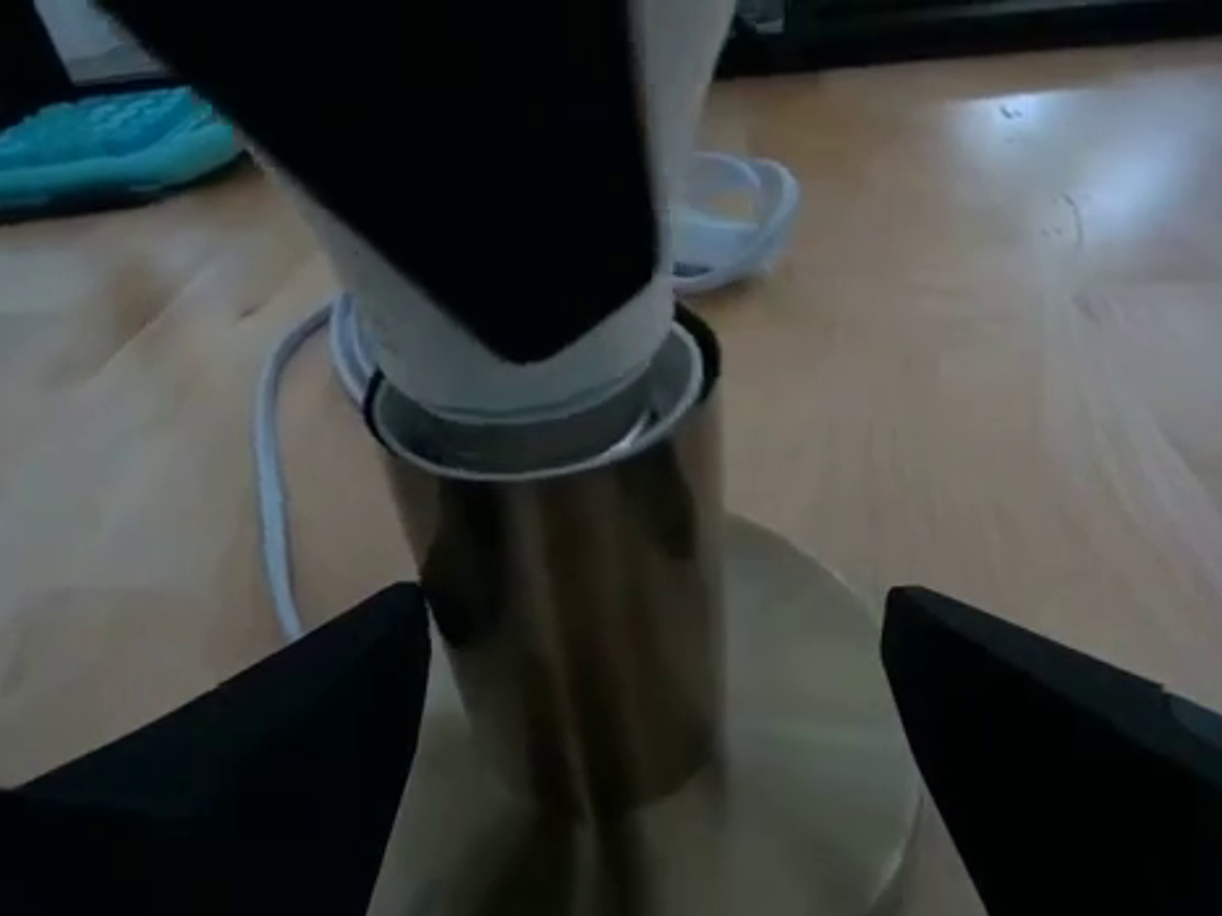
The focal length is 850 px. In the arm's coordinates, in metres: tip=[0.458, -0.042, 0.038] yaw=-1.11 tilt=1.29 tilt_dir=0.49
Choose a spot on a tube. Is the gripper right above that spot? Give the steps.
Tube: at (569, 603)
Going straight down, the gripper lands at: (656, 621)
Gap right in the image ≈ -0.009 m
Gap up in the image ≈ -0.010 m (measured in the arm's xy plane; from this camera angle, the point appears above the landing spot)
Image right, in the arm's axes = (cos(yaw), sin(yaw)) = (cos(-1.11), sin(-1.11)) = (0.445, -0.896)
Image up, in the arm's axes = (-sin(yaw), cos(yaw)) = (0.896, 0.445)
Move = gap right × image right + gap up × image up = -0.009 × (0.445, -0.896) + (-0.010) × (0.896, 0.445) = (-0.013, 0.004) m
Target = tip + move = (0.458, -0.042) + (-0.013, 0.004) = (0.445, -0.038) m
Length of the move = √((-0.013)² + 0.004²) = 0.014 m
Lined up (within 0.02 m)? 0.014 < 0.02, so yes
